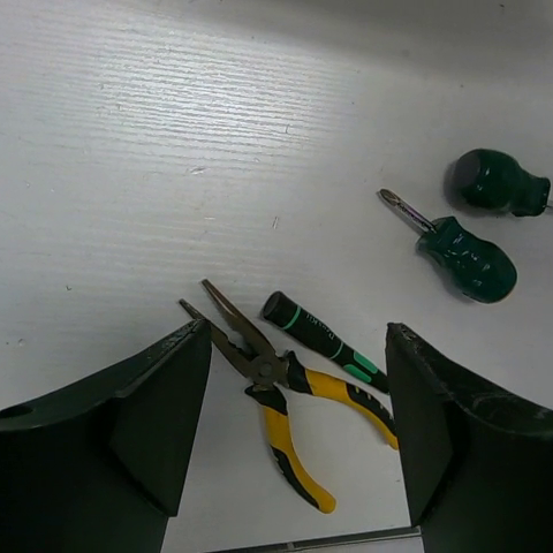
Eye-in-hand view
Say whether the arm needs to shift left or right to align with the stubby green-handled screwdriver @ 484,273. That's right.
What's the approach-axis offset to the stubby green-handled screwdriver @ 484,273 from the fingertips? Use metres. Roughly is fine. Looks like 0.09 m.
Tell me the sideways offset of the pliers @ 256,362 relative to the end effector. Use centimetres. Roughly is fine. Roughly 3 cm left for the pliers @ 256,362.
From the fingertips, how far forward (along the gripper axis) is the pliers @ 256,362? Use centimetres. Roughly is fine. 4 cm more.
